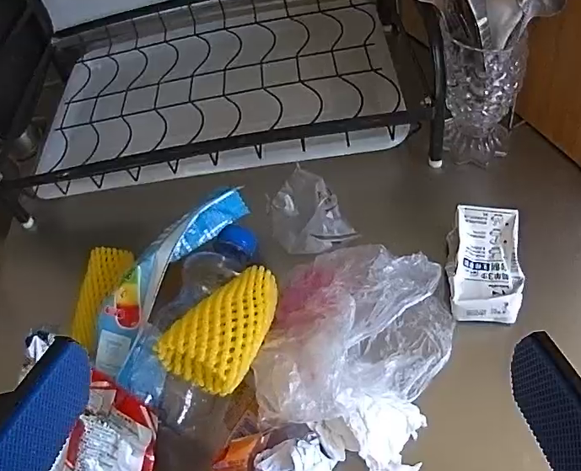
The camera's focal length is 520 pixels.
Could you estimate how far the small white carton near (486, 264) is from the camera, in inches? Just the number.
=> 14.1
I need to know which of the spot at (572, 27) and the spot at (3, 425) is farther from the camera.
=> spot at (572, 27)
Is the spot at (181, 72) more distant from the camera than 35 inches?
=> no
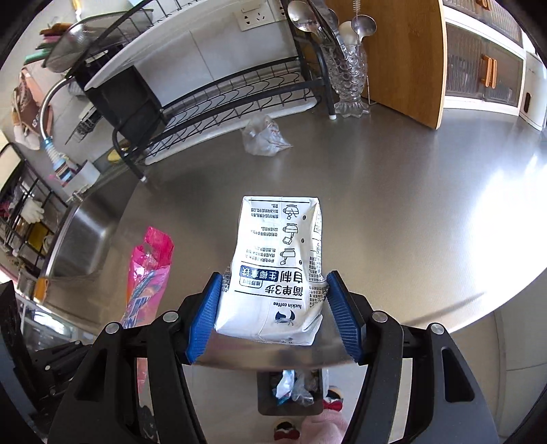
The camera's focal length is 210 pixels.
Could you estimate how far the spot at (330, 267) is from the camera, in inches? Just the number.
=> 7.0
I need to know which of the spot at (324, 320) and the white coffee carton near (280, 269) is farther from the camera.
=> spot at (324, 320)
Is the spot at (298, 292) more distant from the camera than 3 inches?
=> yes
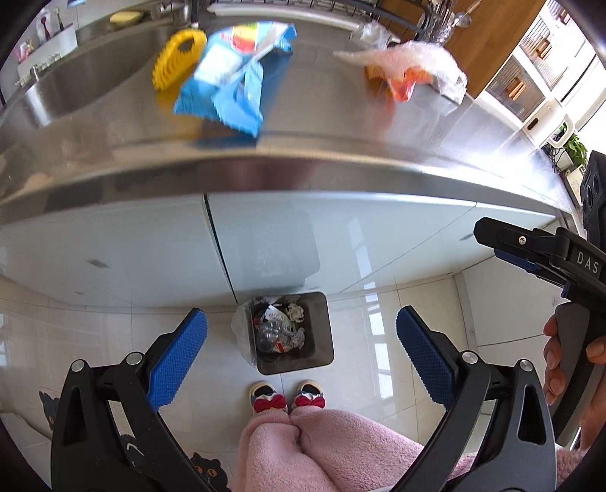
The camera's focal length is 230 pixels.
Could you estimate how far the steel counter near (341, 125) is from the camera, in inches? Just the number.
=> 6.2
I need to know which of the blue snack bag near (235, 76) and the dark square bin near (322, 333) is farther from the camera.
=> dark square bin
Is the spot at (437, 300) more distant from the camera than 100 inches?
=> no
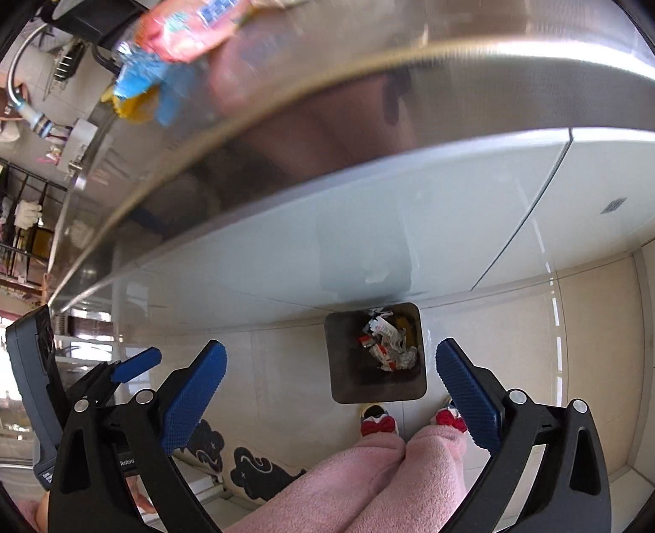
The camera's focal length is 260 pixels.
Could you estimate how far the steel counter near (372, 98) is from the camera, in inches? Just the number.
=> 2.2
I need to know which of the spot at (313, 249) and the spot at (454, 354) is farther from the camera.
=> spot at (313, 249)
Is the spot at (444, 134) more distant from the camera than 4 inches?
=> no
